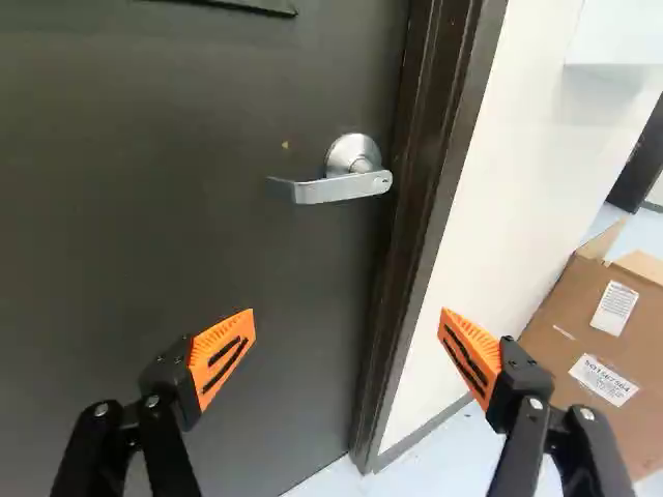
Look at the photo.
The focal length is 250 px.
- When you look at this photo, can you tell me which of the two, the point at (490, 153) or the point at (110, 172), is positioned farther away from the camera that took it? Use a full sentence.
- Comparing the point at (490, 153) with the point at (110, 172), the object at greater depth is the point at (490, 153).
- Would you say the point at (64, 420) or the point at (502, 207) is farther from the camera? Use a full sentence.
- Seen from the camera, of the point at (64, 420) and the point at (502, 207) the further one is the point at (502, 207).
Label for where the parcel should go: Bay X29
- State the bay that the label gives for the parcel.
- The parcel should go to Bay X29.
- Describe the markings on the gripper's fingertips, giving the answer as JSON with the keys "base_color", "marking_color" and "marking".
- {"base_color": "orange", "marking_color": "black", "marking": "elongated stripes or slots"}
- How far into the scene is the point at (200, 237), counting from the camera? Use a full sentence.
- From the viewpoint of this photo, the point at (200, 237) is 28.1 cm away.
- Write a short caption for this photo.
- Robot gripper facing a closed door
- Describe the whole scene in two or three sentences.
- A two-fingered gripper with orange, ribbed tips is held open in front of a dark door with a silver lever handle. To the right of the dark door frame is a white wall, with a cardboard box bearing white labels sitting on a pale floor. Another dark door or frame is partly visible at the far right.
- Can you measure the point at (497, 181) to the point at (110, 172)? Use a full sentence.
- A string stretched from the point at (497, 181) to the point at (110, 172) would measure 48.4 cm.
